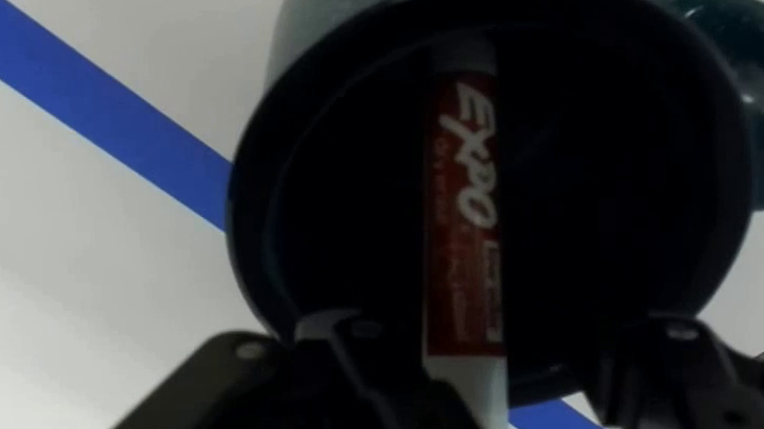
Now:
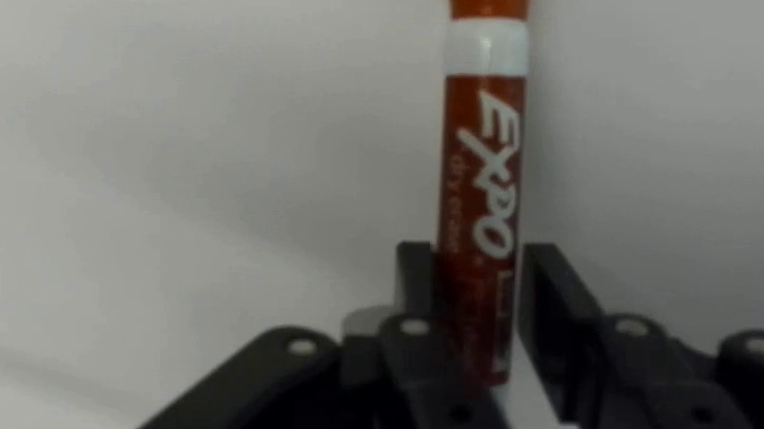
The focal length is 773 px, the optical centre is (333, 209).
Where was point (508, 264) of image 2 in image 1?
moved
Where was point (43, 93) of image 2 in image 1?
out of view
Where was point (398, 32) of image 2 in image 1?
out of view
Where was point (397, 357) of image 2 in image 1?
on the gripper
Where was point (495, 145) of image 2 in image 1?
moved
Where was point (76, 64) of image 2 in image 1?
out of view
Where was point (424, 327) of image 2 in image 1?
on the gripper
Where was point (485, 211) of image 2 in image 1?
moved
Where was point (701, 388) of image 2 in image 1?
on the gripper
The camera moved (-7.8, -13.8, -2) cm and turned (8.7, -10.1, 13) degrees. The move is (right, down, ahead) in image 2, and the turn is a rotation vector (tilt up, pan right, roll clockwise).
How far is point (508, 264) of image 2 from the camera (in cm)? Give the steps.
Same point in image 1: it moved, so can't triangulate
Estimated depth: about 16.3 cm
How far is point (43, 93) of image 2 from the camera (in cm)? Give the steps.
Same point in image 1: out of view, so can't triangulate
Estimated depth: about 17.9 cm
